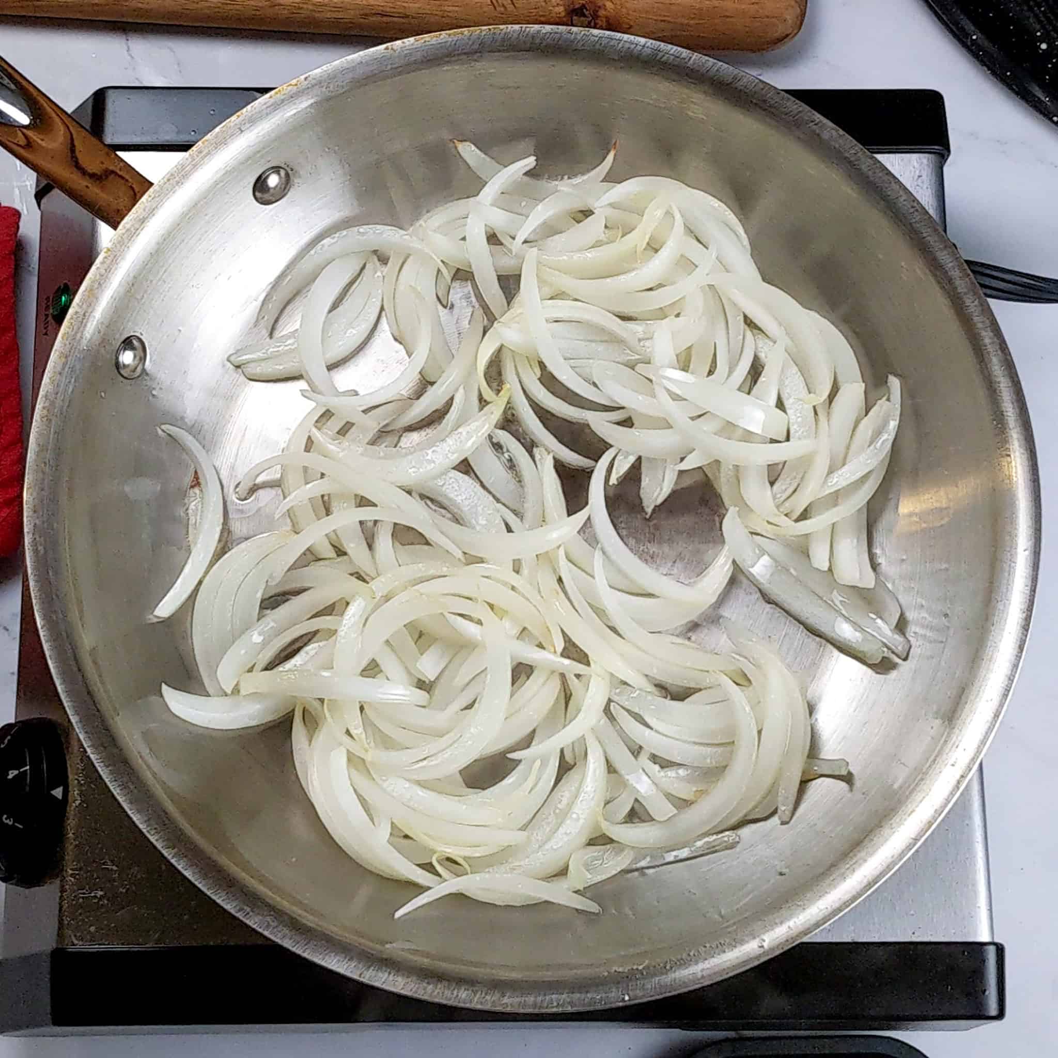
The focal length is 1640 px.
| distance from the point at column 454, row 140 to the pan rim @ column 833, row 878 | 26.9 centimeters |
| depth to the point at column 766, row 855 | 51.8 centimeters |
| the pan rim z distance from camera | 47.4 centimeters |
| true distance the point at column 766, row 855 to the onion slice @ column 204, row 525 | 20.9 centimeters |
